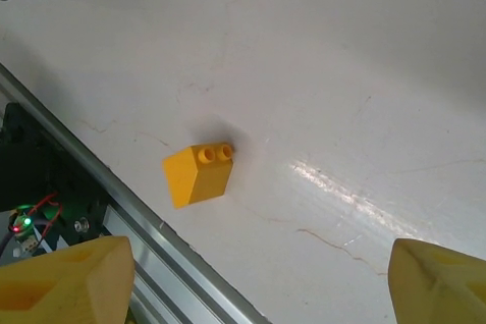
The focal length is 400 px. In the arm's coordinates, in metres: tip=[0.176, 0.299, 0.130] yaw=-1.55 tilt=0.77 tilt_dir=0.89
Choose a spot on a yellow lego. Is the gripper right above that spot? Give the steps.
Yellow lego: at (197, 175)
Where the gripper would land: (409, 185)
Offset right in the picture ≈ -0.111 m
Offset up in the picture ≈ -0.002 m
Picture right, in the arm's axes = (cos(yaw), sin(yaw)) = (cos(-1.55), sin(-1.55)) = (0.021, -1.000)
Picture up, in the arm's axes = (-sin(yaw), cos(yaw)) = (1.000, 0.021)
Move = offset right · picture right + offset up · picture up = -0.111 · (0.021, -1.000) + (-0.002) · (1.000, 0.021) = (-0.004, 0.111) m
Target = tip + move = (0.176, 0.299) + (-0.004, 0.111) = (0.172, 0.410) m
Length of the move = √((-0.004)² + 0.111²) = 0.111 m
Lined up (within 0.02 m)? 0.111 ≥ 0.02, so no
